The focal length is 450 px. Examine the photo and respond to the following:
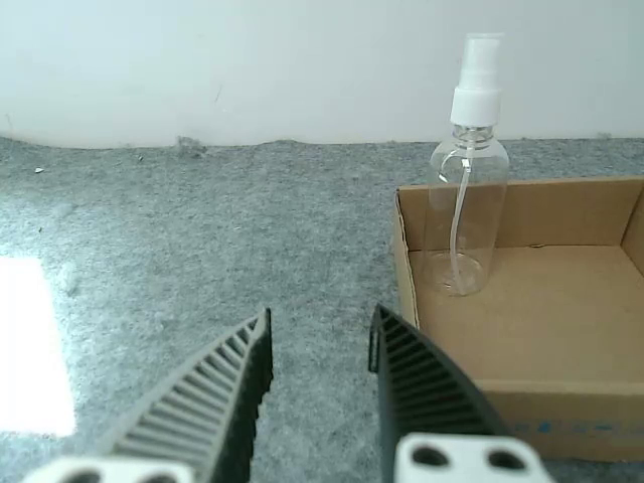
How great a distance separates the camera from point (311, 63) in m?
0.527

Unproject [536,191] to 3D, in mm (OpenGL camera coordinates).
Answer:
(158, 39, -334)

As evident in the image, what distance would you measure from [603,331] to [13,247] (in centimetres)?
49.2

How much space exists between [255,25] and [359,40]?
0.118m

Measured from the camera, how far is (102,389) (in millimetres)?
282

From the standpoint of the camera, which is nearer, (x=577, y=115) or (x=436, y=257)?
(x=436, y=257)

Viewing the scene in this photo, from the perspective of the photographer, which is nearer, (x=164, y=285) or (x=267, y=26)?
(x=164, y=285)

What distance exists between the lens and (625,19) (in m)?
0.452

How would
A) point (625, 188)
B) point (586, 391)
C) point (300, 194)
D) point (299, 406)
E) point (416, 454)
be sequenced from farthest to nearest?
point (300, 194)
point (625, 188)
point (299, 406)
point (586, 391)
point (416, 454)

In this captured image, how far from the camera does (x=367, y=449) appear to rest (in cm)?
23.2

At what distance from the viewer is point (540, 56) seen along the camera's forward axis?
19.22 inches

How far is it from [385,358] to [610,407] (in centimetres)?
14.6

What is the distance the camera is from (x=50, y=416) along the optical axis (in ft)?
0.878

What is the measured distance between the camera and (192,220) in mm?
441

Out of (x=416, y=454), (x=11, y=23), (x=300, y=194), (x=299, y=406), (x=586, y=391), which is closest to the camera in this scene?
(x=416, y=454)

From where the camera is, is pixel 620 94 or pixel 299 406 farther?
pixel 620 94

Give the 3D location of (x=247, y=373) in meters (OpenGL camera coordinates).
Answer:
(-0.016, -0.029, -0.101)

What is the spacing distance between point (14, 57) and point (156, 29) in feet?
0.676

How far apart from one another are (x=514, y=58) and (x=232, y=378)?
1.678 feet

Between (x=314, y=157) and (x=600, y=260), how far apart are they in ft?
1.027

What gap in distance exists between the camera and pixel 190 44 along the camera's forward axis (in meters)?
0.532

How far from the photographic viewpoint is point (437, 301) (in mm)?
324

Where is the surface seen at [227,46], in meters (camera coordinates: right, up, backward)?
(-0.108, 0.229, -0.527)
